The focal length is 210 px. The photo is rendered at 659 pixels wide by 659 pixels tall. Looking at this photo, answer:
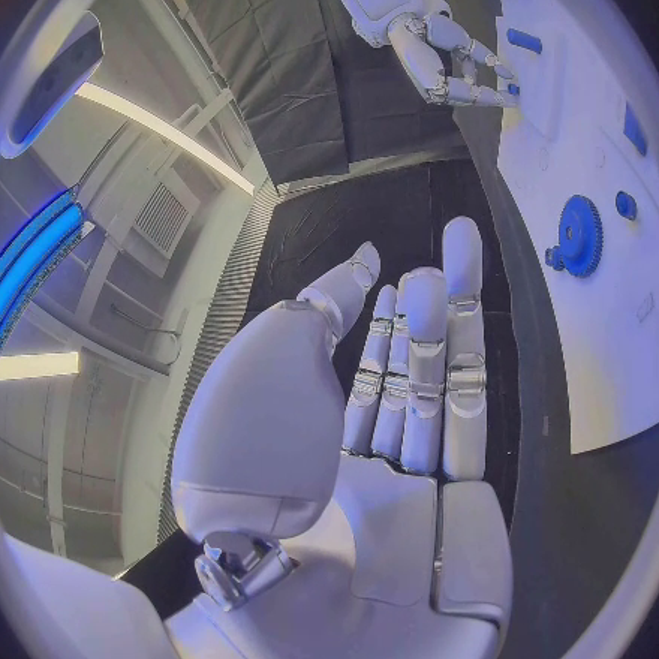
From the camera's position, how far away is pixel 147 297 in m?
1.395

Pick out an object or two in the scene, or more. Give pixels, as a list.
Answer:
- task board [626,232]
- gear [580,235]

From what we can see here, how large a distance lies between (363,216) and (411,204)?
256 mm

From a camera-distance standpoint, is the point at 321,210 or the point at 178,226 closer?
the point at 321,210

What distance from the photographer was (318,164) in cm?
123.7

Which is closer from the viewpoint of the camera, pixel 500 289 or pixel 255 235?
pixel 500 289

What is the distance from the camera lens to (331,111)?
0.911 metres

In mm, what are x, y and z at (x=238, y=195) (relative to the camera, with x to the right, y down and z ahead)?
(-951, -1135, 1860)

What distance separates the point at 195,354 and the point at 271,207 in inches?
43.76

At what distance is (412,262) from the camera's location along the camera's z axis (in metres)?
0.778

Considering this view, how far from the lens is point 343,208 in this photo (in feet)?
3.673

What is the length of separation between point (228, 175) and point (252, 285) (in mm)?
941

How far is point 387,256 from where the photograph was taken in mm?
854

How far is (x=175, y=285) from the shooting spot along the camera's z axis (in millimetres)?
1553

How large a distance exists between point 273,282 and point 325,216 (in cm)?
44.9

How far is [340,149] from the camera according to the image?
3.661 ft

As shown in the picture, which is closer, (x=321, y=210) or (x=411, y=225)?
(x=411, y=225)

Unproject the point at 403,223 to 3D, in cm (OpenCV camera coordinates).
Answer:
(34.5, -39.8, 87.2)
